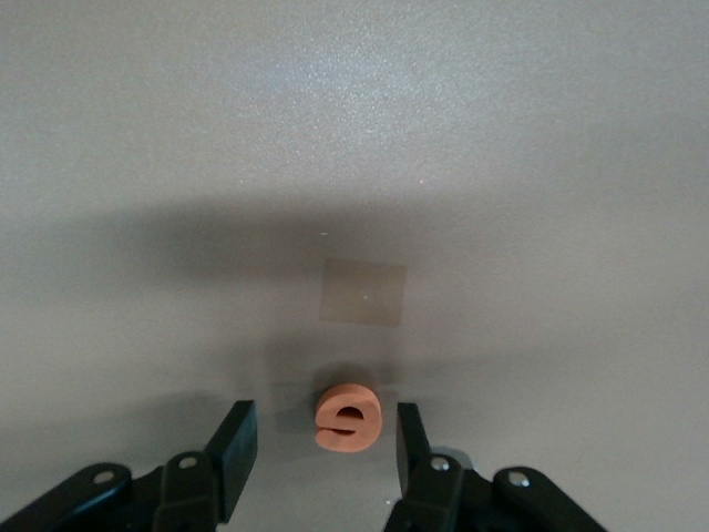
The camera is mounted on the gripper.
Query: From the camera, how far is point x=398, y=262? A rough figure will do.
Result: About 156 millimetres
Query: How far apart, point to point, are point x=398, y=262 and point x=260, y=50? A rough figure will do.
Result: About 84 millimetres
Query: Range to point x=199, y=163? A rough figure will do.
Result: About 145 millimetres
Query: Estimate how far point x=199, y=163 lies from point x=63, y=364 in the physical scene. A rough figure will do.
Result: About 92 millimetres
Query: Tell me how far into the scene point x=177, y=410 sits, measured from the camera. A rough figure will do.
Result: About 165 millimetres
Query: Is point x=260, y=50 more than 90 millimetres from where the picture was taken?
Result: Yes
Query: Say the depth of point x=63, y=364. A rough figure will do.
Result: About 159 millimetres
